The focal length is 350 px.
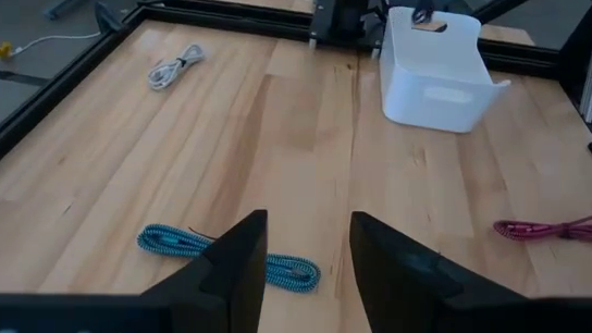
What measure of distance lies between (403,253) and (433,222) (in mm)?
324

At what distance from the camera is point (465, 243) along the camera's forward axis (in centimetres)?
36.1

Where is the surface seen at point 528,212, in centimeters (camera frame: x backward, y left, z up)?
(-39.7, -25.7, -5.1)

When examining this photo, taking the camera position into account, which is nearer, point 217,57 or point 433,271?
point 433,271

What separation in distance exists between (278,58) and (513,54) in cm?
40.9

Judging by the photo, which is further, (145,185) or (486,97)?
(486,97)

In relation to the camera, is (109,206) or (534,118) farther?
(534,118)

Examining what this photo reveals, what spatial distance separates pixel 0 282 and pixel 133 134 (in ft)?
0.667

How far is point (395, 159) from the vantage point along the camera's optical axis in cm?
43.6

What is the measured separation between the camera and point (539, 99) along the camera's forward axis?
558 millimetres

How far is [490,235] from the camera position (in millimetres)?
370

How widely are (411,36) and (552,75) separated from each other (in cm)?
25.1

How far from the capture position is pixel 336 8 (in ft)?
1.920

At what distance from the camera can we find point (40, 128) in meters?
0.421

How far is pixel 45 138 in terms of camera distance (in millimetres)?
410

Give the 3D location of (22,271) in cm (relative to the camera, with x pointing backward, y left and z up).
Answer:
(-29.5, 24.0, -9.2)

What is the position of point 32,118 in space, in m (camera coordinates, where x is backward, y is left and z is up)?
(-0.418, 0.325, 0.060)

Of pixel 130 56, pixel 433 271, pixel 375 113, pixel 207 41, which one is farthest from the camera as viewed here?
pixel 207 41

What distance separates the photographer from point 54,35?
88.66 inches

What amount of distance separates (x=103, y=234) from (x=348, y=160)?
0.903 ft

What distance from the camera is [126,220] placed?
0.341 m

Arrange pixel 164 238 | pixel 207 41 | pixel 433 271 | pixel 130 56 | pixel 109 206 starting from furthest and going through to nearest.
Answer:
pixel 207 41 > pixel 130 56 > pixel 109 206 > pixel 164 238 > pixel 433 271

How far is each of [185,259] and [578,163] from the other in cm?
49.3
